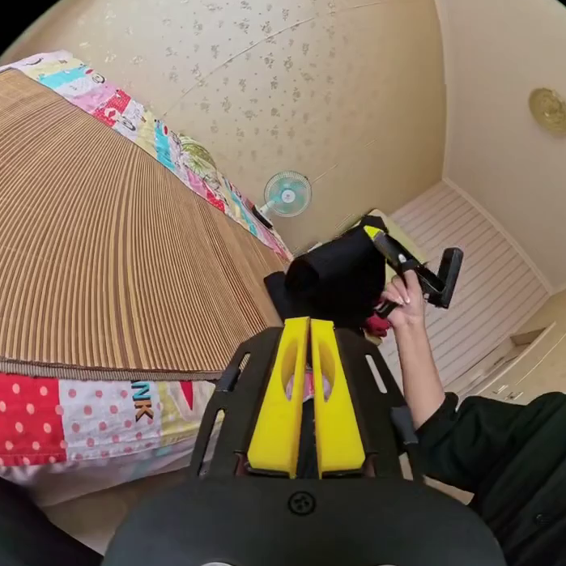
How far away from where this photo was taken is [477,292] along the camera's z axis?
1930mm

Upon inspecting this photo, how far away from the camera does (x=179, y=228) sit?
57.2cm

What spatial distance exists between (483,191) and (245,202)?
268.9 cm

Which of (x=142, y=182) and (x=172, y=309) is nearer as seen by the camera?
(x=172, y=309)

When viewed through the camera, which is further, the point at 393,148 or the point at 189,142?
the point at 393,148

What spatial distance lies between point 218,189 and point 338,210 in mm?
1443

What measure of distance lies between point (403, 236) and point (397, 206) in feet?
2.00

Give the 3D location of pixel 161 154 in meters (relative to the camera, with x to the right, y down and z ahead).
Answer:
(-0.499, -0.537, 0.805)

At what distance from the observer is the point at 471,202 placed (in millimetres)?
2222

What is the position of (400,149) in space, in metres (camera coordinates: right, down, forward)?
(1.112, -1.408, 1.928)

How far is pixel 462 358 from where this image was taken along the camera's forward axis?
1830 millimetres

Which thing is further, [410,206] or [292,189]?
[410,206]

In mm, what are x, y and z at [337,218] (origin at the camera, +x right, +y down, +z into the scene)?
(567, -715, 2398)

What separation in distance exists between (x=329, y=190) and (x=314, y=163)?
0.35 m

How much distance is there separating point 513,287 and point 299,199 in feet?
8.26

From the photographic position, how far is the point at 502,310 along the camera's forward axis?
1731mm

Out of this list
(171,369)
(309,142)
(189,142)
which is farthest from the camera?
(309,142)

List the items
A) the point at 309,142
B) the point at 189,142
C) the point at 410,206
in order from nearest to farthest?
the point at 189,142 < the point at 309,142 < the point at 410,206

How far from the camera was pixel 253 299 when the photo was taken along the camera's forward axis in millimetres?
668

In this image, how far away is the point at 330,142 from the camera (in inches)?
66.16

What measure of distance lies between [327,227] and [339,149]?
89.3 centimetres

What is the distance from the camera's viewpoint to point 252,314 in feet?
1.95

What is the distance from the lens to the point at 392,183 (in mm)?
2280
